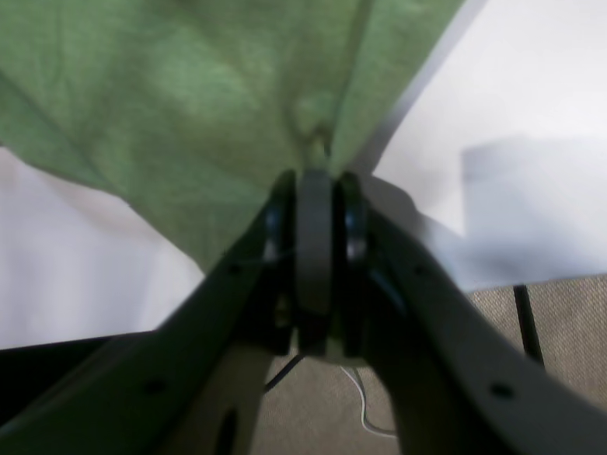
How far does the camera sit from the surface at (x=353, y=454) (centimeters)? It's roughly 114.8 centimetres from the lens.
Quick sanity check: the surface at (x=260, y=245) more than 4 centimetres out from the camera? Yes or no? Yes.
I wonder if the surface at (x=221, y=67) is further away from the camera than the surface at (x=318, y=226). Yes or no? Yes.
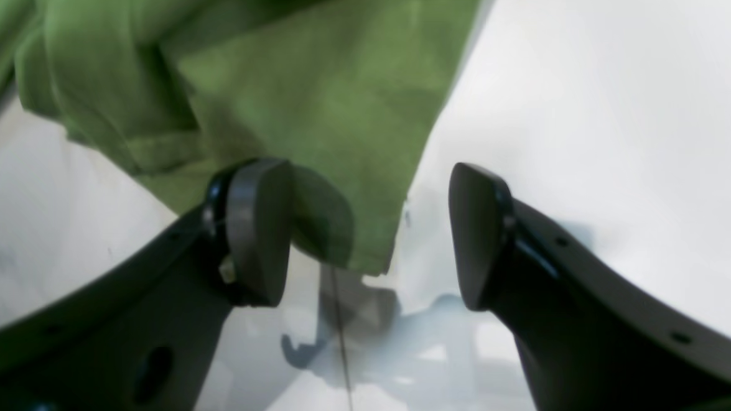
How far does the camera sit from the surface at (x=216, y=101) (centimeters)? It's roughly 16.8 centimetres from the lens.
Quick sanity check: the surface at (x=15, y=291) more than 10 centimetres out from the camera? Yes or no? Yes.
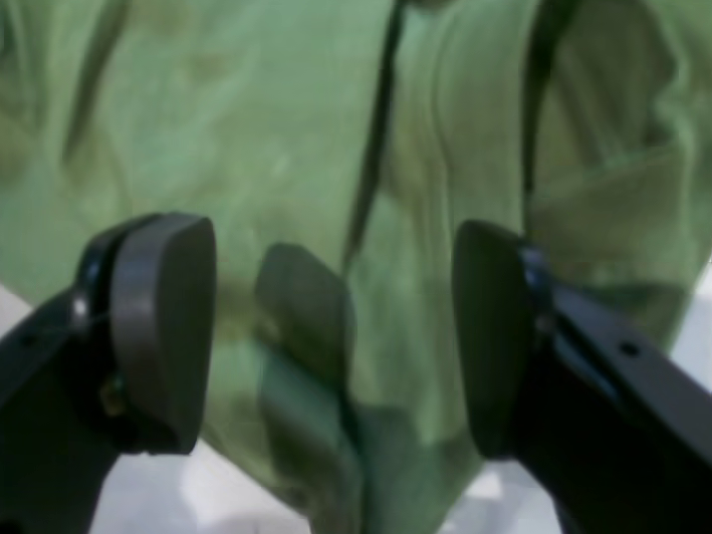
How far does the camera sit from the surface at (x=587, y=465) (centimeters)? It's roughly 7.3 centimetres from the lens.
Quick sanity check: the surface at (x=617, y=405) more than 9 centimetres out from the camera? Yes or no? No.
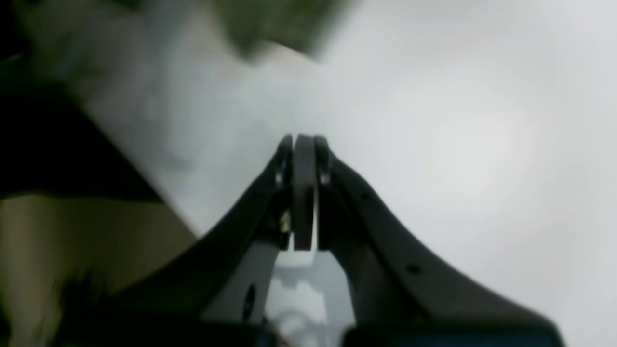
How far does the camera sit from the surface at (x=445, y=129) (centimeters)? It's roughly 22.7 centimetres from the lens.
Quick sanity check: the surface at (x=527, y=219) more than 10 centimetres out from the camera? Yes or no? Yes.
